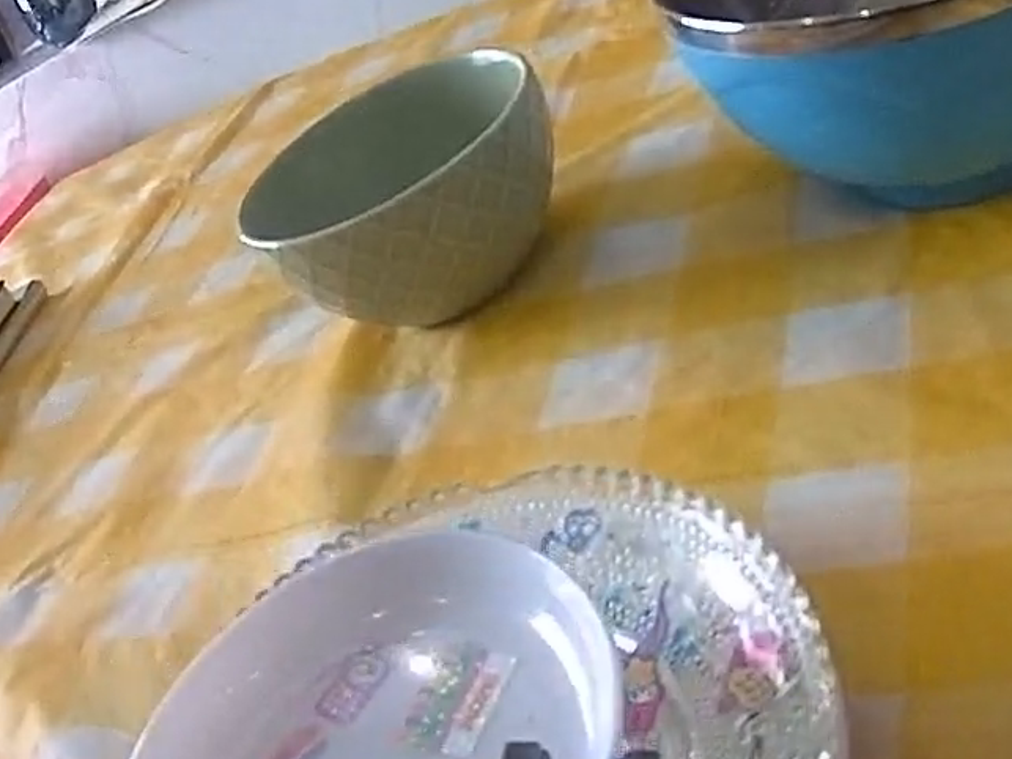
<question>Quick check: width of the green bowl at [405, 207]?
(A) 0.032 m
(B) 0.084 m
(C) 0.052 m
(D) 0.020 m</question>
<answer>(B) 0.084 m</answer>
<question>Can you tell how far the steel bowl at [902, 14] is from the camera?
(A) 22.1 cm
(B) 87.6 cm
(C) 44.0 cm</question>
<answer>(A) 22.1 cm</answer>
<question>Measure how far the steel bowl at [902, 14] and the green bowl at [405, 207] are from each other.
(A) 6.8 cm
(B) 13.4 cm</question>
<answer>(B) 13.4 cm</answer>
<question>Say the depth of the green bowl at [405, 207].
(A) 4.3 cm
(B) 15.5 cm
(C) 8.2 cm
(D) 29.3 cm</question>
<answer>(D) 29.3 cm</answer>
